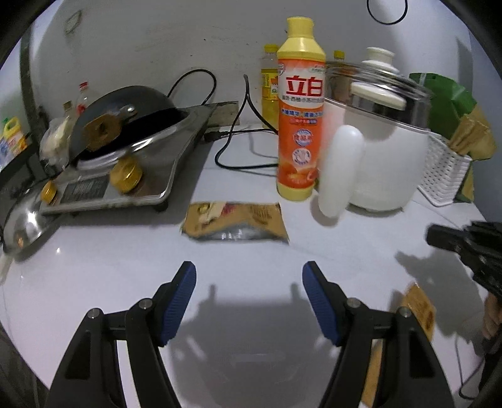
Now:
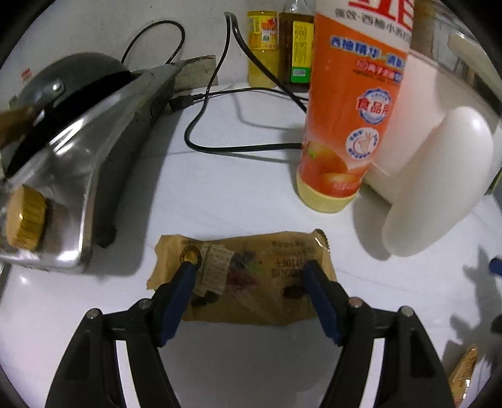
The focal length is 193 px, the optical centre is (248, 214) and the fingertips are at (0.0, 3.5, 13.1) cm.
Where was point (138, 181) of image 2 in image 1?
[183, 182]
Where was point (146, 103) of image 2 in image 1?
[195, 135]
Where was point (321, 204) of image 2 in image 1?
[291, 195]
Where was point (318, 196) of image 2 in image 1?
[288, 190]
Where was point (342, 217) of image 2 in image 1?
[304, 203]
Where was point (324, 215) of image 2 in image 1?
[293, 202]
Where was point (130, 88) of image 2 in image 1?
[182, 123]
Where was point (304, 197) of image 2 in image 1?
[281, 192]
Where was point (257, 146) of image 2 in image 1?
[258, 166]
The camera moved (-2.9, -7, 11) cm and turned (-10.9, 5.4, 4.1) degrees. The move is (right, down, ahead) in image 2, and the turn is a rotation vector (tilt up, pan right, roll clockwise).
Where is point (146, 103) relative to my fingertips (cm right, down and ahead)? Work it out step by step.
Same point in image 1: (195, 135)
Lens distortion: too large to triangulate
Depth by eye ≈ 14.1 cm
Right of the camera ≈ -9.5 cm
Down from the camera ≈ -10.4 cm
From the fingertips = (right, down, depth) - fingertips = (-9.5, -10.4, 14.1) - (0.0, 3.5, 13.1) = (-9.5, -13.9, 1.0) cm
If I closed now, would that point be between the fingertips? no
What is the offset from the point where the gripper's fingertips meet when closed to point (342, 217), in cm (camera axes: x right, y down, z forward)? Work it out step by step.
Same point in image 1: (304, 203)
Lens distortion: too large to triangulate
Depth by eye ≈ 14.7 cm
Right of the camera ≈ 7.8 cm
Down from the camera ≈ 0.3 cm
From the fingertips = (right, down, depth) - fingertips = (7.8, 0.3, 14.7) - (0.0, 3.5, 13.1) = (7.8, -3.2, 1.6) cm
If I closed now, would that point be between the fingertips? no
